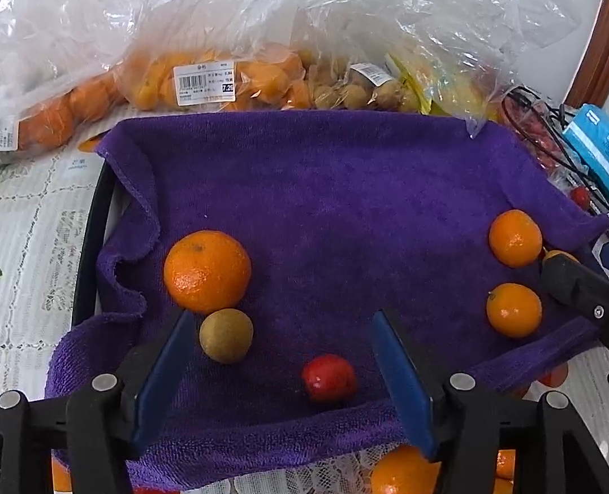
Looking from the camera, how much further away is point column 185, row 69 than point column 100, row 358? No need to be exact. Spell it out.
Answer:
thirteen centimetres
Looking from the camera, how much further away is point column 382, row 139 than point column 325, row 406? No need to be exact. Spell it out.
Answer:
twelve centimetres
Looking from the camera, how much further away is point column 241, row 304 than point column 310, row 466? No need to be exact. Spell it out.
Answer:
four centimetres
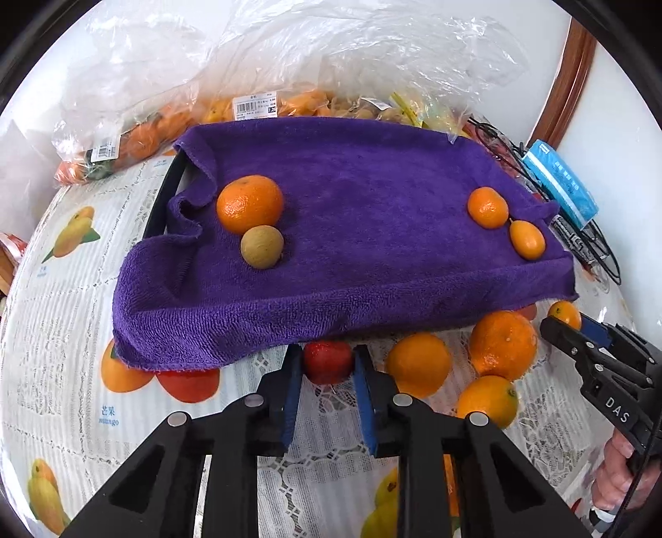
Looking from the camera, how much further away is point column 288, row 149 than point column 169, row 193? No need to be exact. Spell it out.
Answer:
eight centimetres
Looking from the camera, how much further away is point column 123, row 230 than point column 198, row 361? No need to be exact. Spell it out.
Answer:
six centimetres
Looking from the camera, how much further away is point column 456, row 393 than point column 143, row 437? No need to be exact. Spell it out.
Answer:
four centimetres
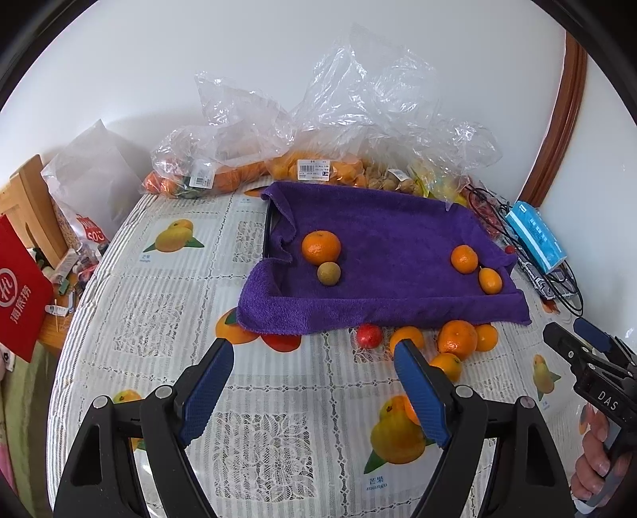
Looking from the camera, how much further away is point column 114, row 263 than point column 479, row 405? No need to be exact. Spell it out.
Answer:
eighteen centimetres
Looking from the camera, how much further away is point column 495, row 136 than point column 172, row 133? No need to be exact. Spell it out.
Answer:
fourteen centimetres
